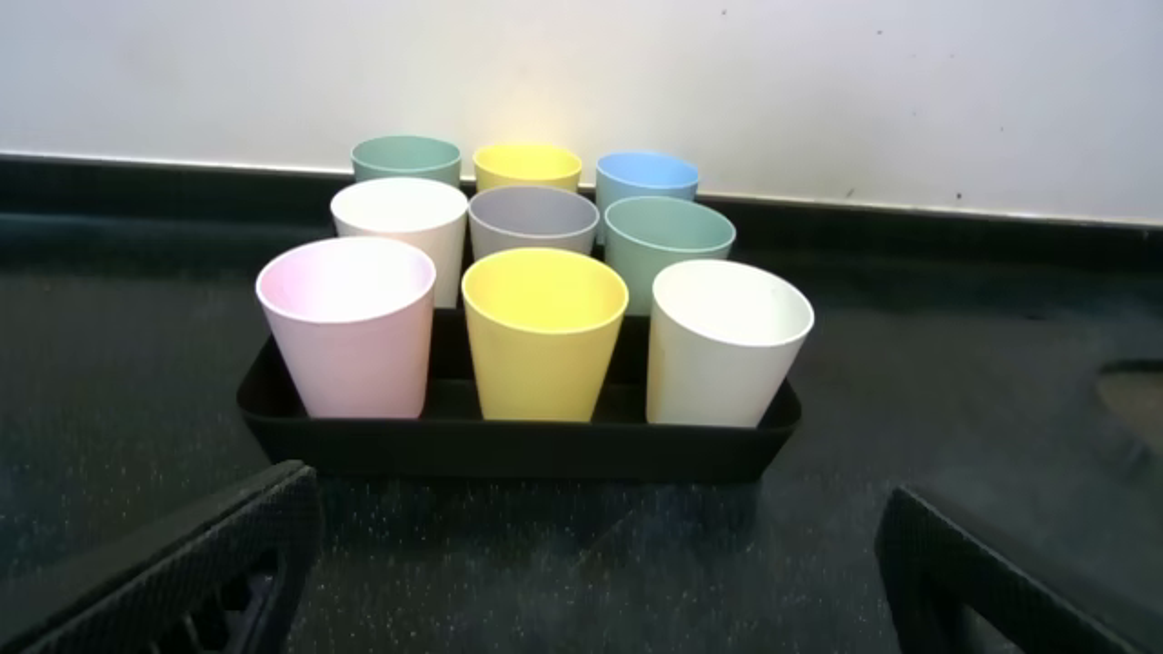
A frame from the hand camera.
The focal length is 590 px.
Question: Of the two, the white cup at 733,317 and the black tray, which is closest to the camera?
Answer: black tray

Question: Planning a pinch grasp on the white cup at 733,317: how wide is it (cm)? Round it. Number only.
Answer: 6

Question: What's the yellow cup at 547,297's width (cm)? Round it. Number only.
Answer: 6

